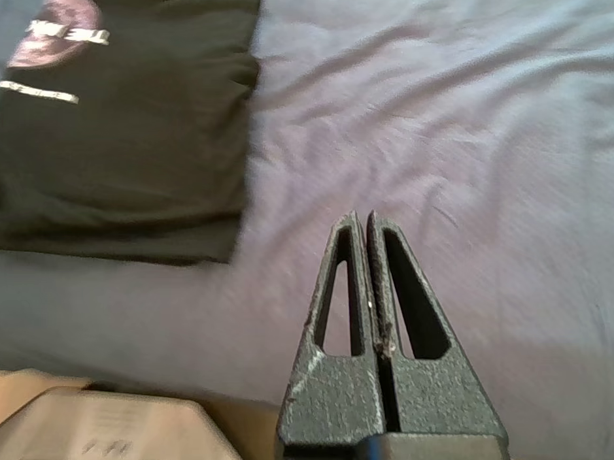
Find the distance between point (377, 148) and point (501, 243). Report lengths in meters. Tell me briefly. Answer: The vector from point (377, 148) to point (501, 243) has a length of 0.141 meters.
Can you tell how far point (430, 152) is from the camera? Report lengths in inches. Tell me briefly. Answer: The depth of point (430, 152) is 15.4 inches.
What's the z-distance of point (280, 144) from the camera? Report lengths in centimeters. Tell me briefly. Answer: The camera is separated from point (280, 144) by 40.5 centimeters.
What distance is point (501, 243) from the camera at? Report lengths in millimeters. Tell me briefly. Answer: Point (501, 243) has a depth from the camera of 350 millimeters.
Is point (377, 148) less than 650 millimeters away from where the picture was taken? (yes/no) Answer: yes
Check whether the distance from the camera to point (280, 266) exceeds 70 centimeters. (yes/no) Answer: no
